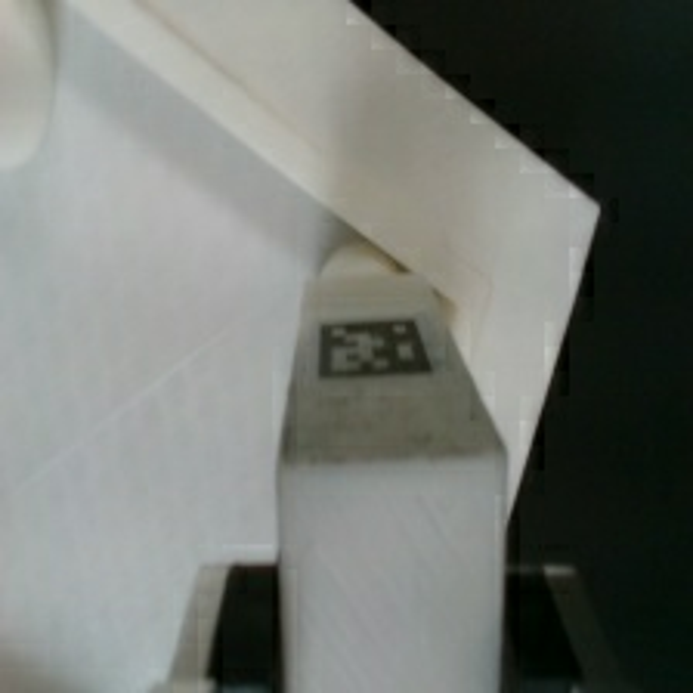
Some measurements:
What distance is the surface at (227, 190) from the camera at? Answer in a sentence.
The camera is separated from the surface at (227, 190) by 14.8cm.
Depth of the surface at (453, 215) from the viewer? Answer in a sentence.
The distance from the camera to the surface at (453, 215) is 12.4cm.
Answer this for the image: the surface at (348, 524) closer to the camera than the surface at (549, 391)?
Yep
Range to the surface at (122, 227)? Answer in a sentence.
The camera is separated from the surface at (122, 227) by 15.0cm.
